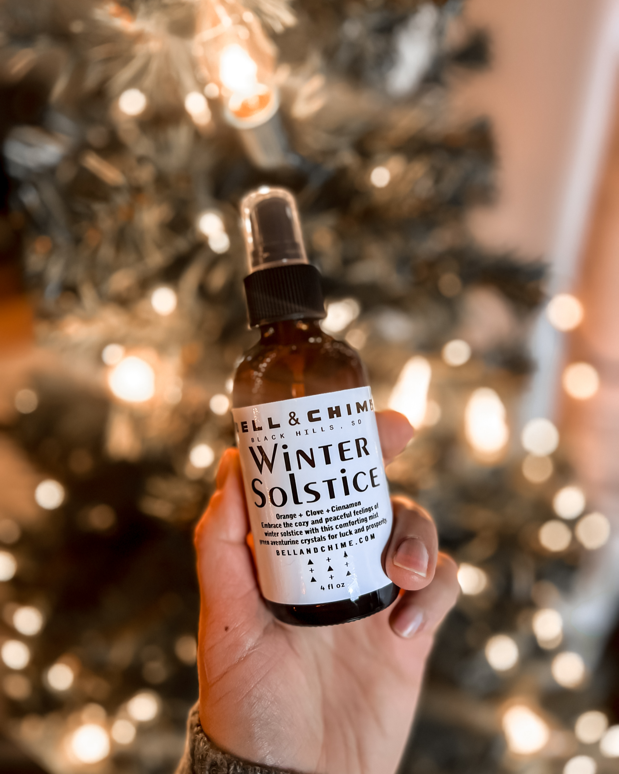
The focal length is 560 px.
Which one is physically bigger: the clear plastic cap, or the amber glass spray bottle?
The amber glass spray bottle.
How wide must the gripper open to fit around the amber glass spray bottle? Answer in mm.
43 mm.
How much jaw opening does the clear plastic cap require? Answer in mm.
21 mm.
So how far is the clear plastic cap near 271,228 from the amber glass spray bottle near 306,438? Answer in mm.
80 mm.
